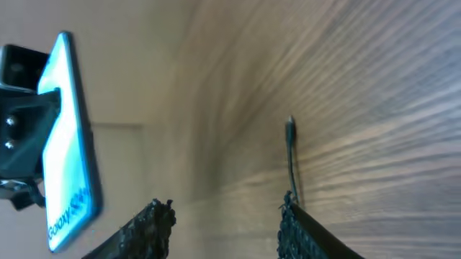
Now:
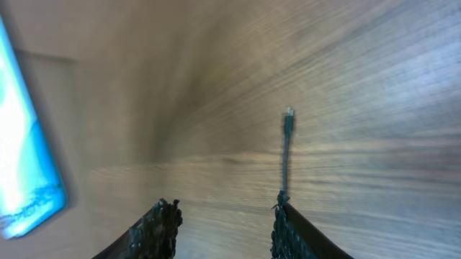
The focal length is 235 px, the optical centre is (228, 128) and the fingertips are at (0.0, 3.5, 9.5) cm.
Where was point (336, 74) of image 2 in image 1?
[322, 72]
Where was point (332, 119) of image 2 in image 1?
[327, 117]
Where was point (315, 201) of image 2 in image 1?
[331, 211]
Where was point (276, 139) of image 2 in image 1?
[284, 152]
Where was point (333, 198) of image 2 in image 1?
[348, 203]
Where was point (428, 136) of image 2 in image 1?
[421, 104]
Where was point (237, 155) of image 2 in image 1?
[255, 176]
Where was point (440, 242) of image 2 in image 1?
out of view
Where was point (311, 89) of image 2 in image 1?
[305, 93]
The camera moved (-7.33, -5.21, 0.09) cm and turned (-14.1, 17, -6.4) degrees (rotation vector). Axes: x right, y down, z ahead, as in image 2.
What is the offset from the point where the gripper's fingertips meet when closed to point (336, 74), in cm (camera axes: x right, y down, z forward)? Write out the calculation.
Match in image 1: (322, 72)
Lens distortion: small
With the camera's turn undone = (322, 72) rotated by (14.1, -17, 6.4) degrees = (261, 20)
Shift in x = 261 - 336 = -75 px
Pixels from centre = 261 - 228 = 33 px
Depth = (focal length × move right - pixels from centre × move ahead) / shift = (235 × (-7.33) - 33 × 0.09) / (-75) = (-1722.55 - 2.97) / (-75) = -1725.52 / (-75) = 23.0 cm
Right of the camera ≈ 10.7 cm
Down from the camera ≈ -5.3 cm
Offset = (right, down, depth) - fingertips = (10.7, -5.3, 23.0) - (0.0, 3.5, 9.5) = (10.7, -8.8, 13.5) cm
Between the fingers? no
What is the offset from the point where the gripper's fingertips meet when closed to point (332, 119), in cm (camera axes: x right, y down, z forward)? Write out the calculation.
Match in image 1: (327, 117)
Lens distortion: small
With the camera's turn undone = (327, 117) rotated by (14.1, -17, 6.4) degrees = (258, 67)
Shift in x = 258 - 332 = -74 px
Pixels from centre = 258 - 228 = 30 px
Depth = (focal length × move right - pixels from centre × move ahead) / shift = (235 × (-7.33) - 30 × 0.09) / (-74) = (-1722.55 - 2.7) / (-74) = -1725.25 / (-74) = 23.3 cm
Right of the camera = (x - centre x) × depth / focal length = (332 - 228) × 23.3 / 235 = 10.3 cm
Down from the camera = (y - centre y) × depth / focal length = (119 - 128) × 23.3 / 235 = -0.9 cm
Offset = (right, down, depth) - fingertips = (10.3, -0.9, 23.3) - (0.0, 3.5, 9.5) = (10.3, -4.4, 13.8) cm
Between the fingers? no
